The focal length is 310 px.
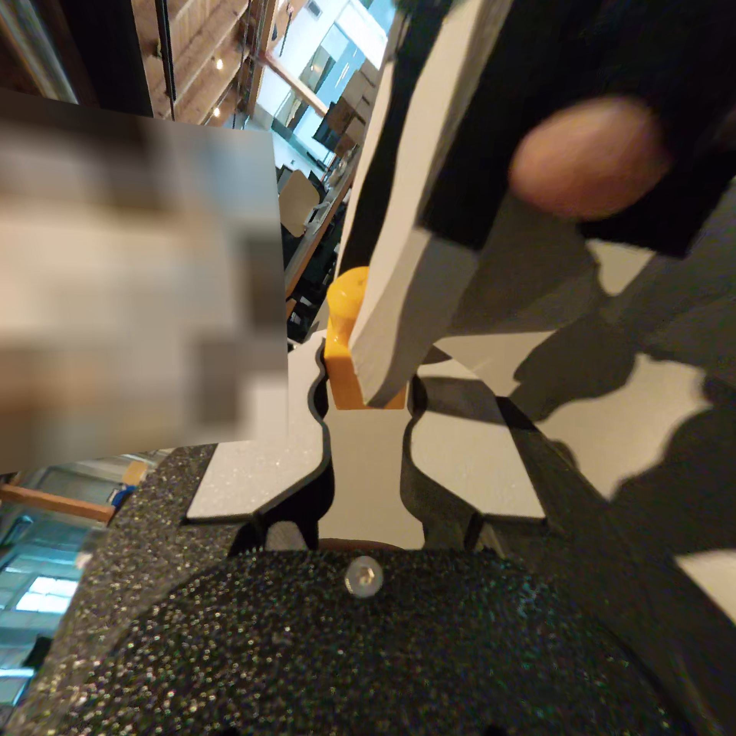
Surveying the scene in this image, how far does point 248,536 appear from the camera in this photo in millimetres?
62

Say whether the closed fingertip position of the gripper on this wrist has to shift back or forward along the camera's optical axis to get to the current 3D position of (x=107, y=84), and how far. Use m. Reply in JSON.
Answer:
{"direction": "forward", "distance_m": 2.591}

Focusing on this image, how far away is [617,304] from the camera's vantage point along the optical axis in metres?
0.154

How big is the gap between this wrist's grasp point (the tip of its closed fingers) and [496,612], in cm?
11.0

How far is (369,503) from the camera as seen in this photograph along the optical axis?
0.782ft

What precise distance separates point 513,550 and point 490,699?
2.4cm

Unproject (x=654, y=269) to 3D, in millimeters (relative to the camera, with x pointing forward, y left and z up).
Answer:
(148, -138, 47)

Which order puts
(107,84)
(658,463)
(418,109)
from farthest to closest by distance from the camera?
(107,84), (658,463), (418,109)

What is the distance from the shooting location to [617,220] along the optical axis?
65 mm

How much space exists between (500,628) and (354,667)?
2.1cm

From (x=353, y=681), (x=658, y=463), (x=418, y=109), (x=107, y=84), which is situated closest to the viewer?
(x=353, y=681)

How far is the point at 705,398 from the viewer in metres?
0.112

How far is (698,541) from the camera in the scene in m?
0.098

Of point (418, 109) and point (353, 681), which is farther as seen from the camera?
point (418, 109)

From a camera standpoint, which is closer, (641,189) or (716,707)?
(641,189)

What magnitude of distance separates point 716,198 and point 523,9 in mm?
49

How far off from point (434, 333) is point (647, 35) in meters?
0.053

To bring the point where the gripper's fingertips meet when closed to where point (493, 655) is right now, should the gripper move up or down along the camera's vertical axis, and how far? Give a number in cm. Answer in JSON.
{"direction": "down", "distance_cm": 4.9}

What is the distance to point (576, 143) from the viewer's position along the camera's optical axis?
0.153ft

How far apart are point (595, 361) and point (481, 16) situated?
5.87 inches

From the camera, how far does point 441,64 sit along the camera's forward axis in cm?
5.7

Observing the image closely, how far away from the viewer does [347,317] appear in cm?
10.1

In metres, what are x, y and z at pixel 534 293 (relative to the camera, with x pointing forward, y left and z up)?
(0.079, -0.042, 0.019)

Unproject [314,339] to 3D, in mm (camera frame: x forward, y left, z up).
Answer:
(124, 21, 11)

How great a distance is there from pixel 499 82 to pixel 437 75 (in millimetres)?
20

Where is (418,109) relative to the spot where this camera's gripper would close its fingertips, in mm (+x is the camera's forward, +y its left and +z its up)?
(-80, -11, 44)

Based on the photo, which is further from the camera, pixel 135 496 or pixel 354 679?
pixel 135 496
